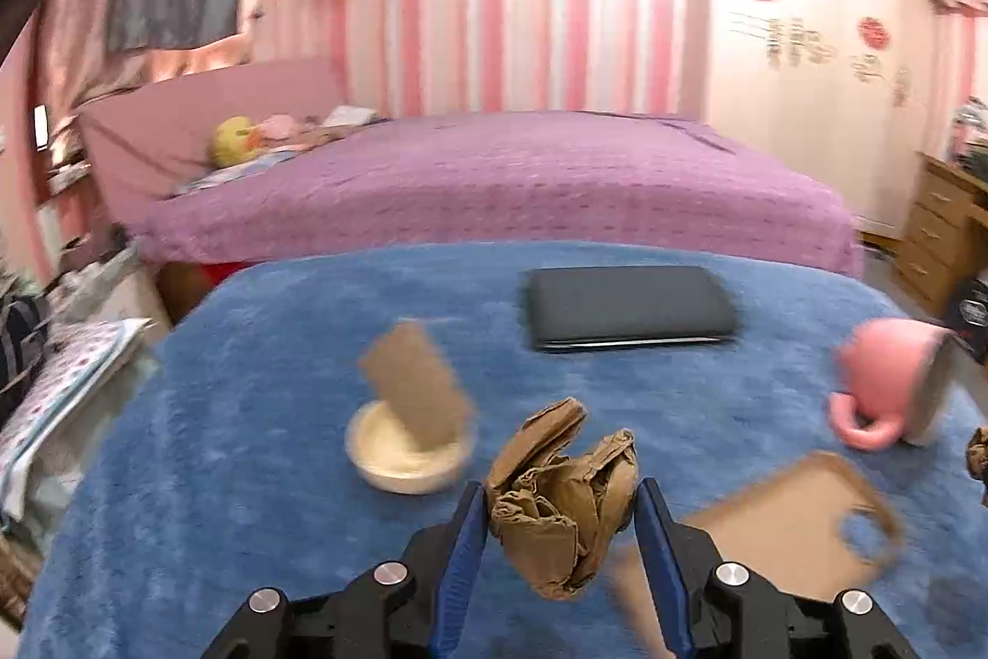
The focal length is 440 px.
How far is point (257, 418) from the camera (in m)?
0.22
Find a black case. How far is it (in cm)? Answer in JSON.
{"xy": [630, 308], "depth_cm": 29.8}
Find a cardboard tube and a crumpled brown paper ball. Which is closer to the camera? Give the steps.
Cardboard tube: pixel (416, 378), depth ≈ 19.0 cm
Crumpled brown paper ball: pixel (563, 509), depth ≈ 11.2 cm
Comparison: 11.2 < 19.0
Closer to the camera: crumpled brown paper ball
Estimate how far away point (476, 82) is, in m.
2.20
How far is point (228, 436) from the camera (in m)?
0.21
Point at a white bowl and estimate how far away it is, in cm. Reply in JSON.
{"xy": [409, 448], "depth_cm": 20.7}
